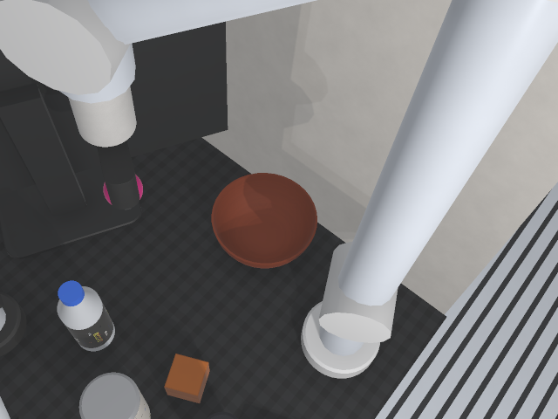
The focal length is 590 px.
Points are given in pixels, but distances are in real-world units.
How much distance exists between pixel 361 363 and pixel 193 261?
308 mm

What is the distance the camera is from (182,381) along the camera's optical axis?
2.645 feet

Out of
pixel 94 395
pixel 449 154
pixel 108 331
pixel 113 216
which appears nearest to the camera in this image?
pixel 449 154

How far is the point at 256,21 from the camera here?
108.4 cm

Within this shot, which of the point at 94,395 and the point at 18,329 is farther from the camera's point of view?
the point at 18,329

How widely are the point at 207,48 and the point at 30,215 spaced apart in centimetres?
40.9

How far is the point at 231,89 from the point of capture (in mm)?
1301

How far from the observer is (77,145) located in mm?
886

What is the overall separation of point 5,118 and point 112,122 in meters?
0.311

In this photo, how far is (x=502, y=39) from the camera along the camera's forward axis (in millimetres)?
333

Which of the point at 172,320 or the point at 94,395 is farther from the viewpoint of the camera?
the point at 172,320

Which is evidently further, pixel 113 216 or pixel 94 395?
pixel 113 216

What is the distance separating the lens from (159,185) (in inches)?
40.16

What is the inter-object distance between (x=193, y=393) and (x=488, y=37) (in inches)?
24.57

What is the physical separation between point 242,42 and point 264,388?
660 millimetres

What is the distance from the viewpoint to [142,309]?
2.969ft

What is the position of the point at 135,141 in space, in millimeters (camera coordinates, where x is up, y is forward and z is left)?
(107, 932, 227)

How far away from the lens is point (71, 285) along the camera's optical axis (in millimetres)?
750

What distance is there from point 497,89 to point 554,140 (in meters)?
0.526

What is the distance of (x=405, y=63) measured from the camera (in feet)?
2.994

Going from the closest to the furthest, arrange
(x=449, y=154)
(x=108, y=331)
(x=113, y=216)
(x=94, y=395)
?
(x=449, y=154) → (x=94, y=395) → (x=108, y=331) → (x=113, y=216)

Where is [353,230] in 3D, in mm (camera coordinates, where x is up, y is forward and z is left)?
(-49, 1364, -172)

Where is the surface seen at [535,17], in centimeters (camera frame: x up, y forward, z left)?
(10.3, 31.6, -13.8)
